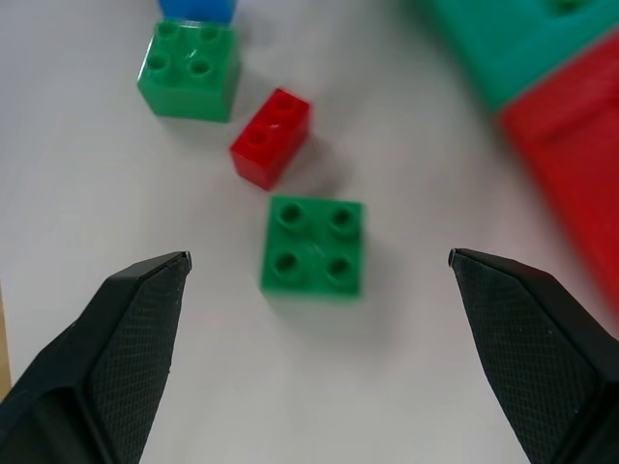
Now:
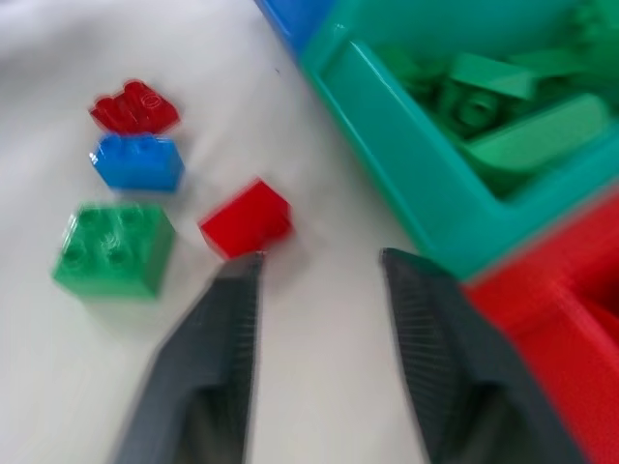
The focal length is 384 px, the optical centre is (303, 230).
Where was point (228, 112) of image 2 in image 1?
out of view
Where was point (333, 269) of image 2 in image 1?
[371, 109]
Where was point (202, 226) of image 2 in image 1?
moved
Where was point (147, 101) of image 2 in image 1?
out of view
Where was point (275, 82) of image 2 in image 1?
out of view
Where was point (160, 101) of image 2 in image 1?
out of view
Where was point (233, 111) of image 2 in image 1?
out of view
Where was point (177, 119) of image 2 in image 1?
out of view
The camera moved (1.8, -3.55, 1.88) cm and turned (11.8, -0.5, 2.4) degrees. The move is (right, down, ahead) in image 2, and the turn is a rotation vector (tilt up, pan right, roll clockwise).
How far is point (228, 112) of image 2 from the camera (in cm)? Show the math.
Match in image 1: out of view, so can't triangulate
Depth ≈ 21.2 cm
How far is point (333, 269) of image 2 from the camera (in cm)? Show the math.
Match in image 1: (371, 109)
Lens distortion: small
With the camera's turn undone = (371, 109) rotated by (-11.8, 0.5, -2.4) degrees = (368, 189)
Shift in y = 189 − 269 = -80 px
Pixels from centre = 189 − 230 = -41 px
Depth = (focal length × move down − pixels from centre × move ahead) / shift = (384 × (-3.55) − (-41) × 1.88) / (-80) = (-1363.2 − (-77.08)) / (-80) = -1286.12 / (-80) = 16.1 cm
